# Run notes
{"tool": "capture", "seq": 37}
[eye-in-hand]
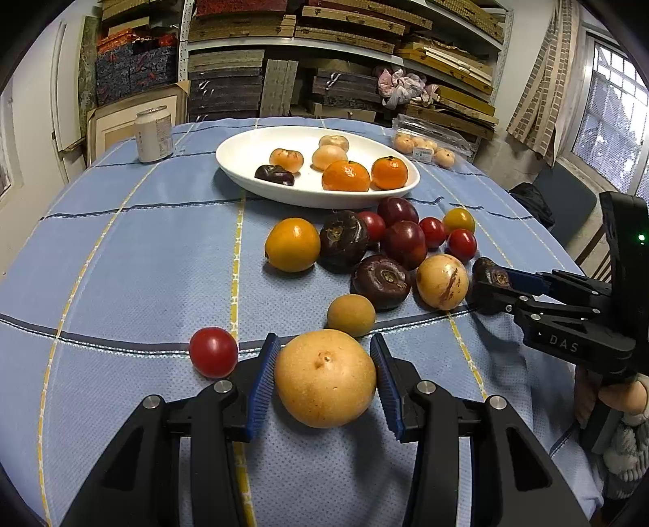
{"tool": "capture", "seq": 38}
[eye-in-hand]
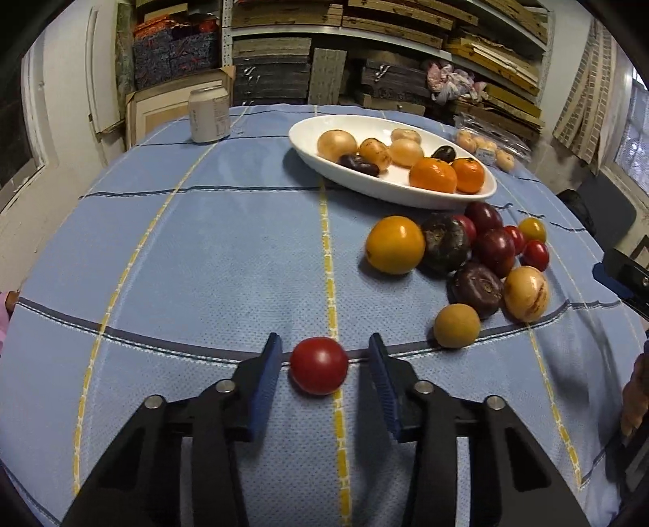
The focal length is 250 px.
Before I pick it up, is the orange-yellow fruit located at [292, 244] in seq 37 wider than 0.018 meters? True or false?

True

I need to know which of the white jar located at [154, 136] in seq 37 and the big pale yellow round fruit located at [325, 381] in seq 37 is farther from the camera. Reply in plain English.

The white jar sits farther back.

